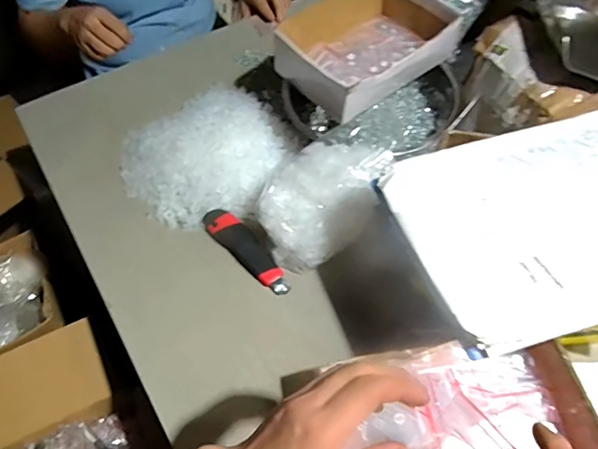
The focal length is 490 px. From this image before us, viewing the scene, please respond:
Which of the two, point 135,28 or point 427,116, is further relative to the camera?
point 135,28

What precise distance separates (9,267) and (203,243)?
493 millimetres

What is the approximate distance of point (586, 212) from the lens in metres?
0.494

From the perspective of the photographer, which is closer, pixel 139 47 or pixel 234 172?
pixel 234 172

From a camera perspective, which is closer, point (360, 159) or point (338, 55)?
point (360, 159)

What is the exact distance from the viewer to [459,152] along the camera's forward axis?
0.543 metres

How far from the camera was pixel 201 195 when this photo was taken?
680 millimetres

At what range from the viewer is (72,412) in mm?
675

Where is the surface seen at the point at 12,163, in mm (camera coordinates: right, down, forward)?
(-585, -121, 976)

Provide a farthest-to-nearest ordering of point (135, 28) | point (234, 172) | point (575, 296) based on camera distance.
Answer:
point (135, 28) > point (234, 172) > point (575, 296)

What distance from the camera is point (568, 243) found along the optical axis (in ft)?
1.556

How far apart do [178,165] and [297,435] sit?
48.0cm

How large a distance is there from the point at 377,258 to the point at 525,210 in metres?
0.246

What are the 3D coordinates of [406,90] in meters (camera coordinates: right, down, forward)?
(0.156, -0.194, 0.767)

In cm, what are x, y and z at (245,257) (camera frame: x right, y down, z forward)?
(-7.2, 4.6, 64.2)

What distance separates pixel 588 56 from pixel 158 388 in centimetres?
68.9

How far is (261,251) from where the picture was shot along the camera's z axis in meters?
0.648

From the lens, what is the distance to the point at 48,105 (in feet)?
2.721

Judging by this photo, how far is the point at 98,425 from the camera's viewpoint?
0.702 metres

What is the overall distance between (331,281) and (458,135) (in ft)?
0.876

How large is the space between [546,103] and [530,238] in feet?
0.696

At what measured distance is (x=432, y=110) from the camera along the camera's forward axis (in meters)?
0.761

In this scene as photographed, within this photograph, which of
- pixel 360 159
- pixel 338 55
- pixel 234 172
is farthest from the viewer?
pixel 338 55
